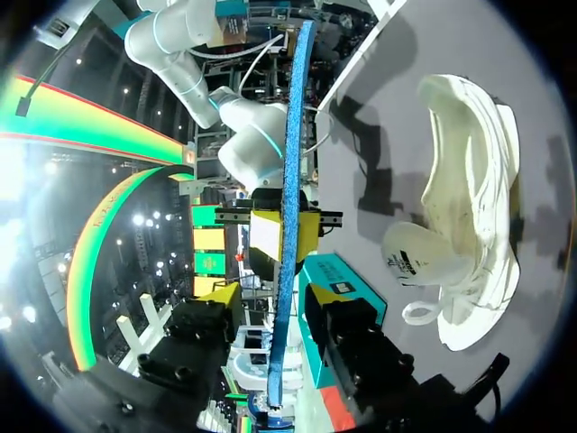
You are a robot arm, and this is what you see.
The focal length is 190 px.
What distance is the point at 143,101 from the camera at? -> 3.62m.
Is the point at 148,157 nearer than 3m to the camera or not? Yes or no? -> No.
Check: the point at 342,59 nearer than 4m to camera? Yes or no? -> Yes.
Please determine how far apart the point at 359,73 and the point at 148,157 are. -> 5.56m.
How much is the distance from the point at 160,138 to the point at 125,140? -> 1.41m.
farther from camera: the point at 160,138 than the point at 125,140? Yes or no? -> Yes.
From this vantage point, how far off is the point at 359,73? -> 0.38m.
